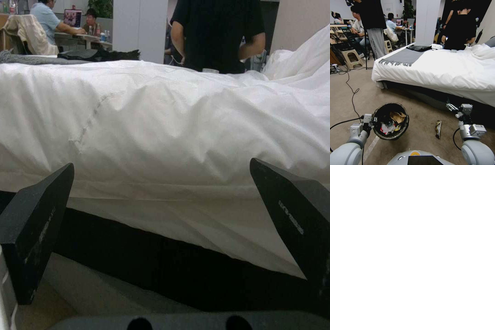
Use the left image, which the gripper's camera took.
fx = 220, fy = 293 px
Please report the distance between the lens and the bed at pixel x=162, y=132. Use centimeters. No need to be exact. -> ~34 centimeters
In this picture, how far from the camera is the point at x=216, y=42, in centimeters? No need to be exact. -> ~126 centimeters
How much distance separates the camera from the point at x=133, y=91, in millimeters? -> ~369 millimeters
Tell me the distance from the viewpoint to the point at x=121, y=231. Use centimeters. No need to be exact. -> ~47 centimeters
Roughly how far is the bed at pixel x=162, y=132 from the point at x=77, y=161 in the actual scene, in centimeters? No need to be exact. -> ~15 centimeters
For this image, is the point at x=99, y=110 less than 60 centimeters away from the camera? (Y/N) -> Y
